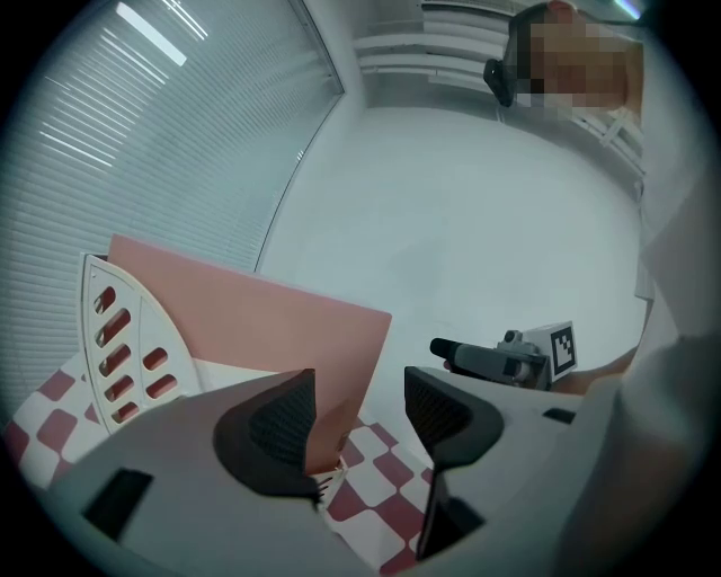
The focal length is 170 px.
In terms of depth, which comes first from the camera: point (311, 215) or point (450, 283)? point (450, 283)
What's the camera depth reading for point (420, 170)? about 83.7 cm
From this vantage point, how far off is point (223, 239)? about 54.1 cm
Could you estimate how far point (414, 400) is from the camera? about 8.1 cm
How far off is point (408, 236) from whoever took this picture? about 80.2 cm
